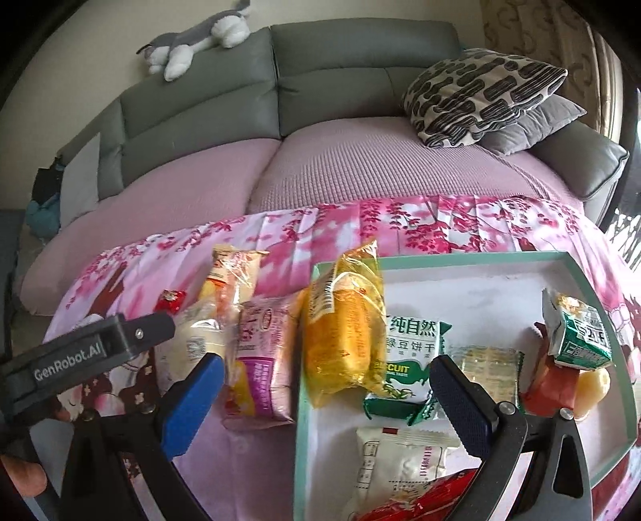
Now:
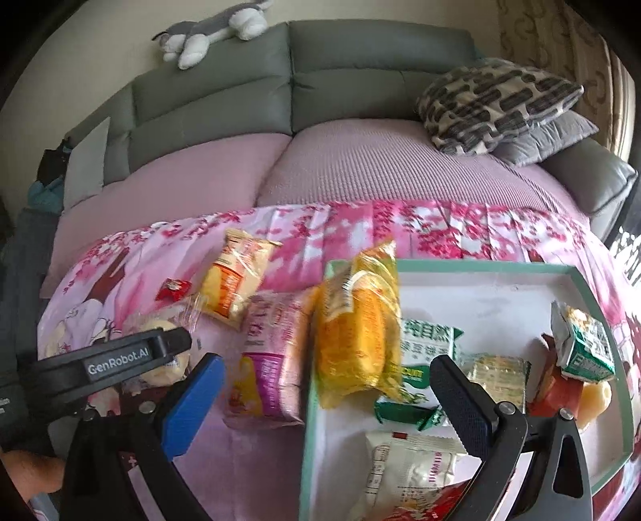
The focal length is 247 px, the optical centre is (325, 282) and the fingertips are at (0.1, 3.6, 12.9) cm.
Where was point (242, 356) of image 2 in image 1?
[236, 361]
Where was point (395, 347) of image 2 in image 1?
[380, 345]
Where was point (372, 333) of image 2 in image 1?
[354, 332]
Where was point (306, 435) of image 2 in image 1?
[297, 434]
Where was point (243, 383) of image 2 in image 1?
[237, 386]
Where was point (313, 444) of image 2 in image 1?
[306, 441]
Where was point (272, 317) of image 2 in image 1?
[261, 322]
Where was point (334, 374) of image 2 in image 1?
[320, 373]
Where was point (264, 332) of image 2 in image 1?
[255, 336]
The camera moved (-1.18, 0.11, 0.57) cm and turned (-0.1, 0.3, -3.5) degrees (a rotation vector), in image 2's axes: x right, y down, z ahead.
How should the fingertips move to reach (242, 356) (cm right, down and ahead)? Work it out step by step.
Same point in image 1: (236, 361)
Lens distortion: too large to triangulate
Estimated depth: about 14.7 cm
Right of the camera: about -5.3 cm
Down from the camera: about 4.7 cm
Offset = (right, down, depth) - fingertips = (-5.3, 4.7, 14.7) - (0.1, 3.6, 12.9) = (-5.4, 1.1, 1.8) cm
Between the fingers? no
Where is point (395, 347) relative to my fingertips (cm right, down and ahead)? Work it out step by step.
Same point in image 1: (380, 345)
Lens distortion: too large to triangulate
Estimated depth: about 13.8 cm
Right of the camera: about 4.1 cm
Down from the camera: about 3.8 cm
Offset = (right, down, depth) - fingertips = (4.1, 3.8, 13.8) - (0.1, 3.6, 12.9) = (4.0, 0.2, 0.9) cm
Between the fingers? maybe
